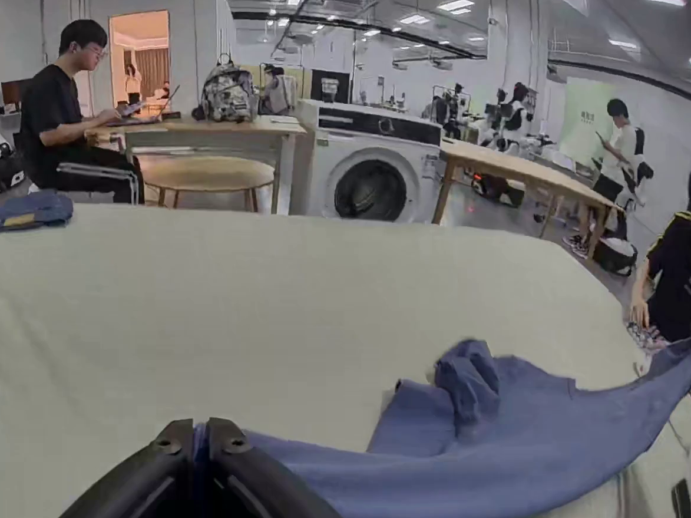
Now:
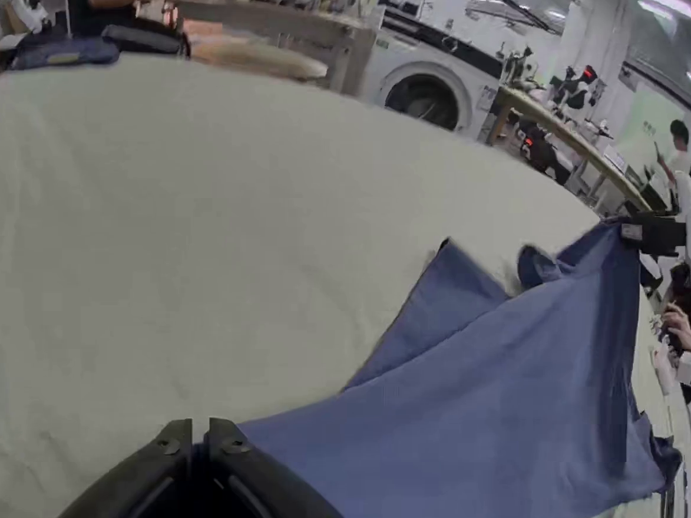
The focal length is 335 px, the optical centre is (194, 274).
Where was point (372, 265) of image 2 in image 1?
[333, 434]
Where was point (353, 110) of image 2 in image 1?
[303, 234]
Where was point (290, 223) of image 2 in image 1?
[252, 411]
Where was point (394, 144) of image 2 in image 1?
[347, 267]
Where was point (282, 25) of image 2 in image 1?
[225, 137]
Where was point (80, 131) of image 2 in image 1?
[45, 324]
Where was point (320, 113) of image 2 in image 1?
[272, 251]
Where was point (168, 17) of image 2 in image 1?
[117, 145]
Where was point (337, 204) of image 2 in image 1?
[295, 372]
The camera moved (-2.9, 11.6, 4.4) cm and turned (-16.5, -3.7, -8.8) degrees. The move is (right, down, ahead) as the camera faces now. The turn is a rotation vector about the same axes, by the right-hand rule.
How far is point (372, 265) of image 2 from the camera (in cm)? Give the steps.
In image 1: (333, 434)
Lens distortion: too large to triangulate
Depth by eye: about 32.4 cm
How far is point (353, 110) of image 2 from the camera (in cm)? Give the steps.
In image 1: (303, 234)
Lens distortion: too large to triangulate
Depth by eye: about 67.2 cm
